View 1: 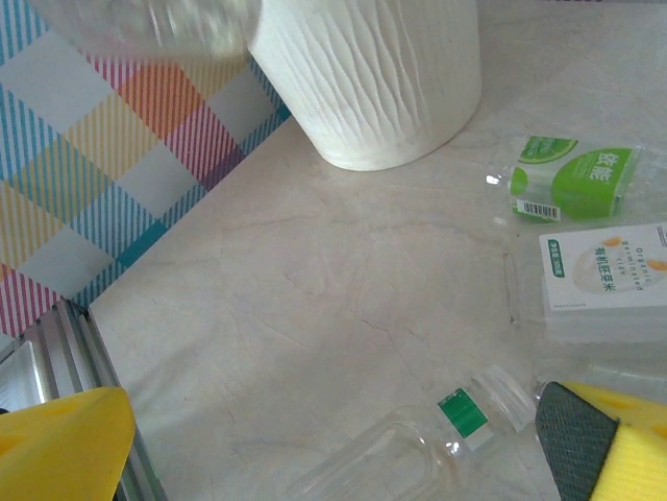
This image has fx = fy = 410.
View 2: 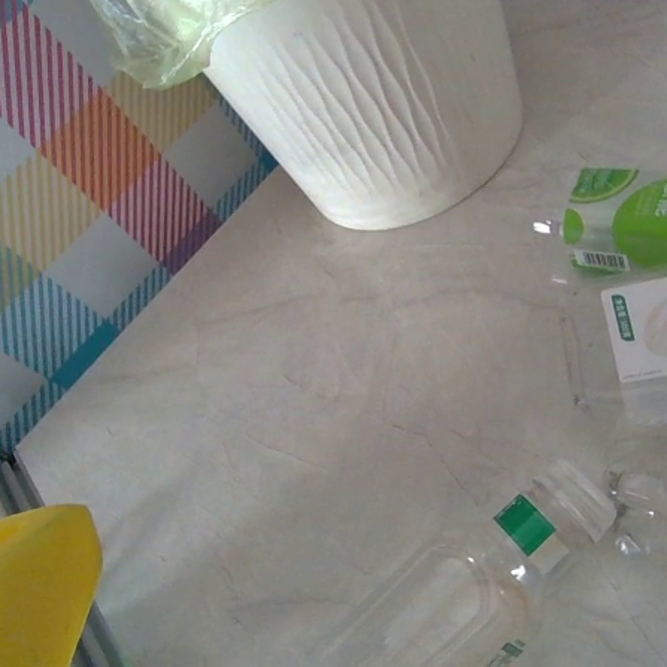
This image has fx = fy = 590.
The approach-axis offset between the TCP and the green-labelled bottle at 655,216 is 26 cm.
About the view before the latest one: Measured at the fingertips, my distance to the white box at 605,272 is 24 cm.
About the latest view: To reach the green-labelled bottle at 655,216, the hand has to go right.
